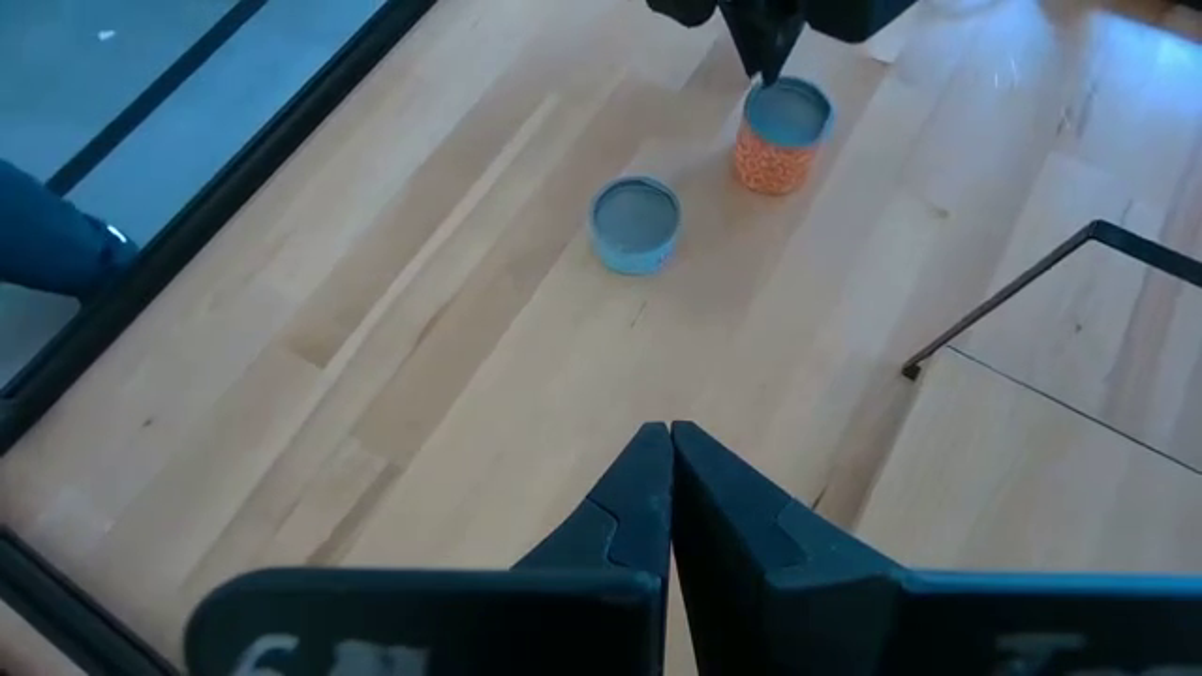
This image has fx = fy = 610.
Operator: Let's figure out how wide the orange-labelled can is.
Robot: About 0.057 meters.
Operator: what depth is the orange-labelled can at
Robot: Looks like 0.435 meters.
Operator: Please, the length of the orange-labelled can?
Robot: close to 0.083 meters
